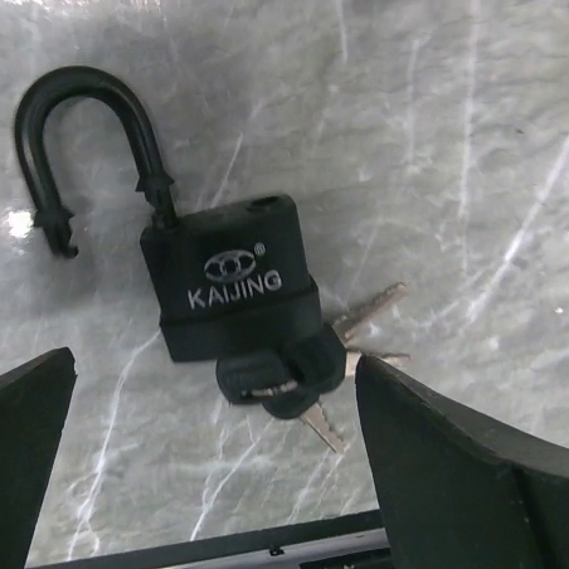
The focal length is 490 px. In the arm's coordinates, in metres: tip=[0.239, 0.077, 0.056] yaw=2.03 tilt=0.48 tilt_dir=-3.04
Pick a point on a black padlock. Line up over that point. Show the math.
Black padlock: pixel (237, 292)
Going straight down, the gripper lands at: (205, 330)
Gap right in the picture ≈ 0.010 m
Gap up in the picture ≈ 0.014 m
Picture right, in the arm's axes = (cos(yaw), sin(yaw)) = (cos(2.03), sin(2.03)) = (-0.443, 0.896)
Picture up, in the arm's axes = (-sin(yaw), cos(yaw)) = (-0.896, -0.443)
Move = gap right × picture right + gap up × picture up = 0.010 × (-0.443, 0.896) + 0.014 × (-0.896, -0.443) = (-0.017, 0.003) m
New position = tip + move = (0.239, 0.077) + (-0.017, 0.003) = (0.222, 0.080) m
Length of the move = √((-0.017)² + 0.003²) = 0.017 m
Lined up before moving (within 0.02 m)? 0.017 < 0.02, so yes
